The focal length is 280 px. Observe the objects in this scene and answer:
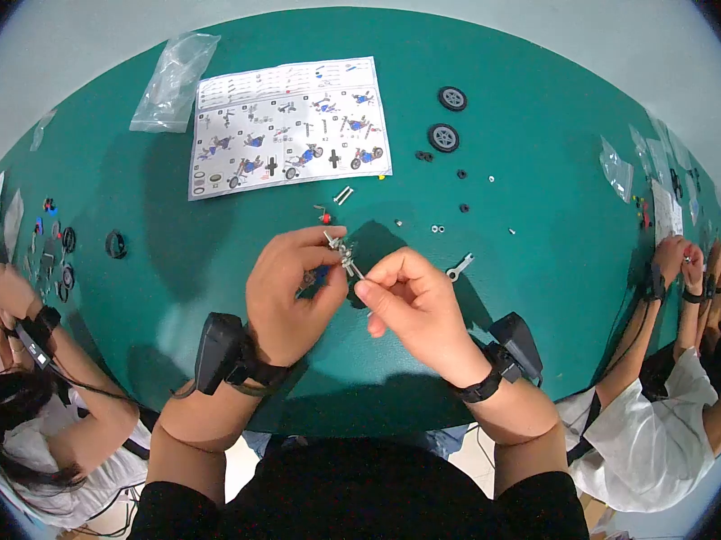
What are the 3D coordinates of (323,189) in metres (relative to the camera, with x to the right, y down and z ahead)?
(-0.039, -0.085, 0.281)

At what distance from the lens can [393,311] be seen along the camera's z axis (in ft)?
0.693

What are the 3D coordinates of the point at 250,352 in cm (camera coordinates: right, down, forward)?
(-8.8, 6.6, 20.3)

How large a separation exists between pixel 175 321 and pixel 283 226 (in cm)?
17.4

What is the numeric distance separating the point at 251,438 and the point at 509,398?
44.3 centimetres

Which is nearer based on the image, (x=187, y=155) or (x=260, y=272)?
(x=260, y=272)

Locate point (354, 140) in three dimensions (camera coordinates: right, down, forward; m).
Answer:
(-0.007, -0.142, 0.281)

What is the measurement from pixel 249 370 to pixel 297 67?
343mm

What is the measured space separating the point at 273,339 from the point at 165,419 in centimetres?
19.5

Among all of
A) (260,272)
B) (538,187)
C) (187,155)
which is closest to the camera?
(260,272)

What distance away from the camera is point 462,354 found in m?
0.214

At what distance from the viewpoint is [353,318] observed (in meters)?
0.283

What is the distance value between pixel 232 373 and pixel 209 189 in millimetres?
197

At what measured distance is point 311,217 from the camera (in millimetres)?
279

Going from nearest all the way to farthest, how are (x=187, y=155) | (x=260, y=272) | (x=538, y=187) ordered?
(x=260, y=272) → (x=187, y=155) → (x=538, y=187)

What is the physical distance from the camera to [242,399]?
0.238m

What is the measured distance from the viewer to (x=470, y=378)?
0.709ft

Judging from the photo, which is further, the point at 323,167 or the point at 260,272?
the point at 323,167

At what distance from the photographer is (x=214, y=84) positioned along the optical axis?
0.844ft

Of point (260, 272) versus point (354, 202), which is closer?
point (260, 272)

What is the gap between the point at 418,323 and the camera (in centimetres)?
21.0

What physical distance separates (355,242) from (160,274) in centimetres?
23.5

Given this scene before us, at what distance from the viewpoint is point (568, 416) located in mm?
445
